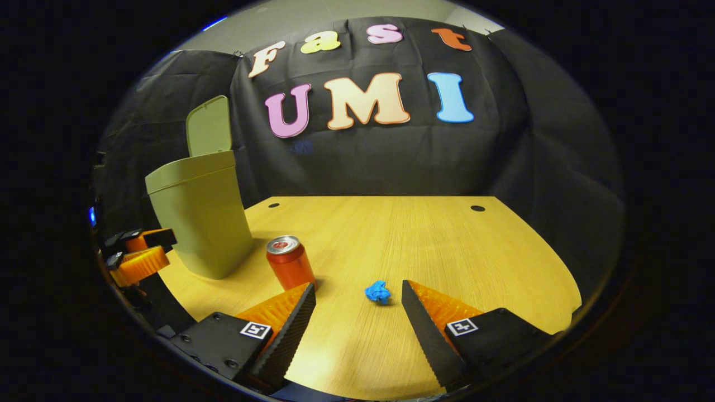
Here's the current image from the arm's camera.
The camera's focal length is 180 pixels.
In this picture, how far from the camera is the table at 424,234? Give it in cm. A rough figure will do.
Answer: 40 centimetres.
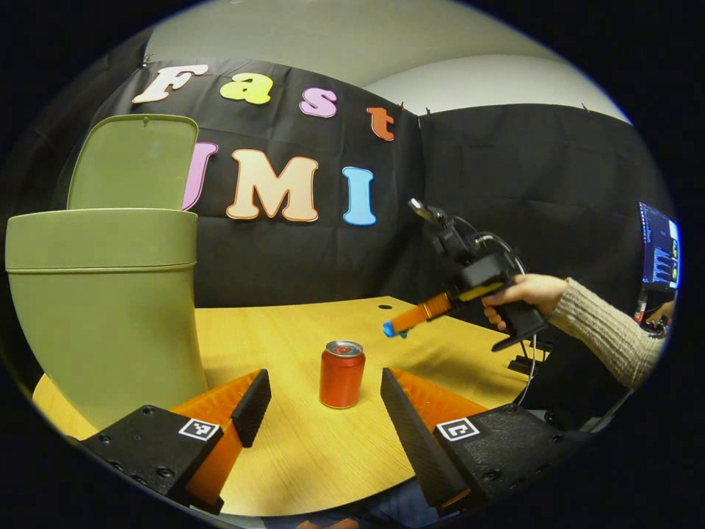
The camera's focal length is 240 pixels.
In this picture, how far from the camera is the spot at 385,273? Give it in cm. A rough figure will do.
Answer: 101 centimetres.
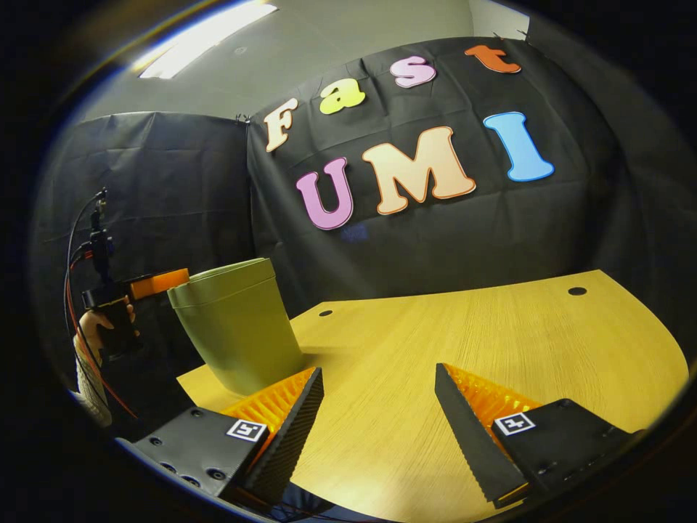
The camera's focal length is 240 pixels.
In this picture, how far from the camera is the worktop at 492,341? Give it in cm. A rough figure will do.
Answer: 34 centimetres.
